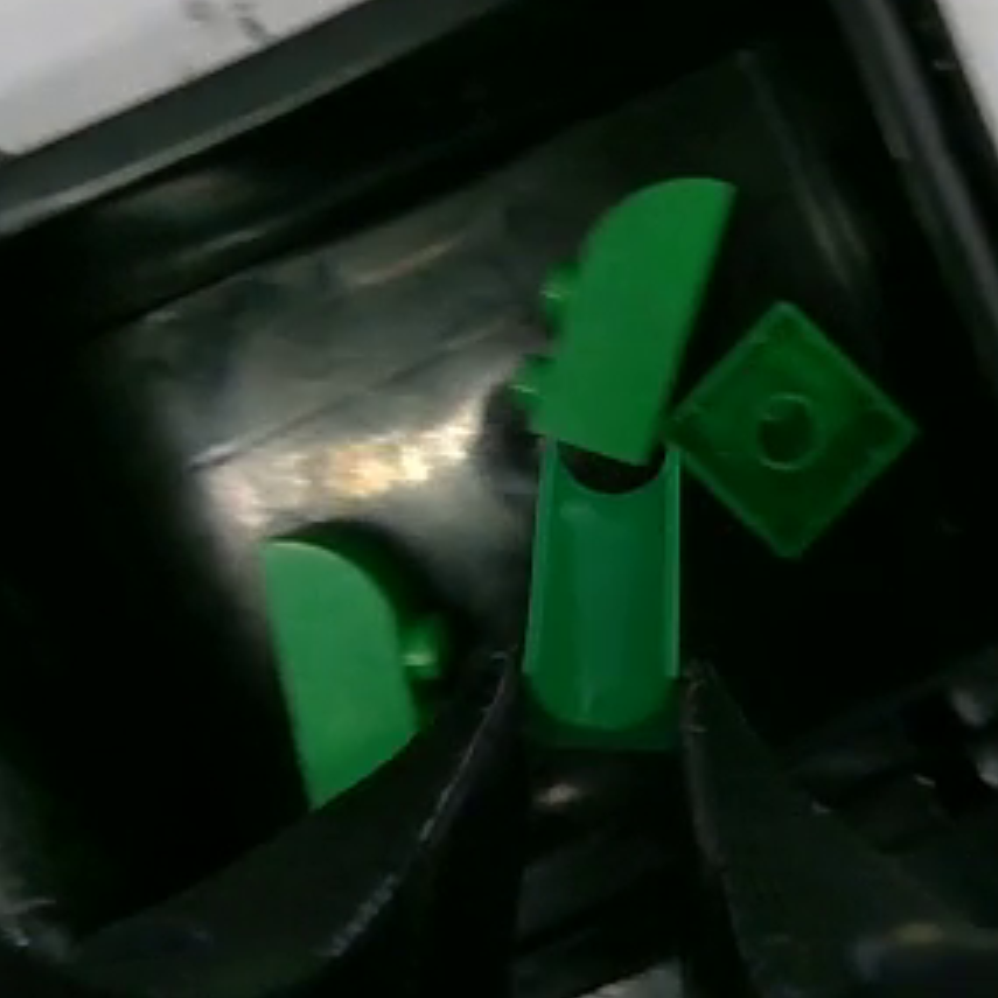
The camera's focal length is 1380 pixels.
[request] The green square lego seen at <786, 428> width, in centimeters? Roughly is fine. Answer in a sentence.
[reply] The breadth of the green square lego seen at <786, 428> is about 3 cm.
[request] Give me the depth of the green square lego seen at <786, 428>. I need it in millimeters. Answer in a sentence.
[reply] The distance between the lens and the green square lego seen at <786, 428> is 232 mm.
